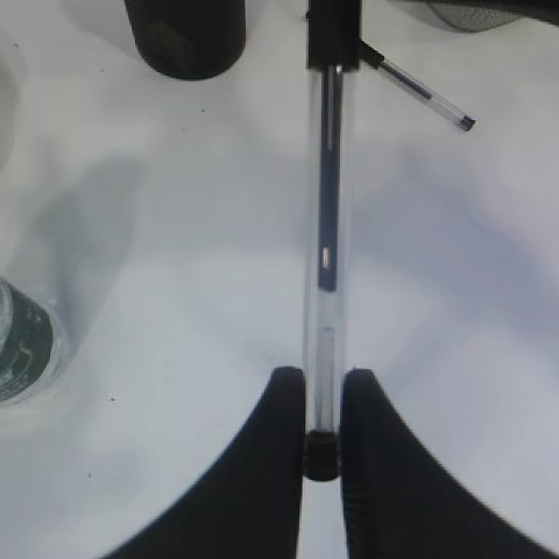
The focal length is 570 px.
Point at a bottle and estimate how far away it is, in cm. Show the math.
Position in the image: (189, 40)
Endpoints: (135, 40), (245, 40)
Size in pixels = 245 - 135 = 110 px
Physical size ≈ 7.5 cm
Depth = focal length · physical size / size in pixels = 570 · 7.5 / 110 = 38.9 cm
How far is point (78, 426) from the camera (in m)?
0.323
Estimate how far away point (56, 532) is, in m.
0.304
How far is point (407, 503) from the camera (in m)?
0.072
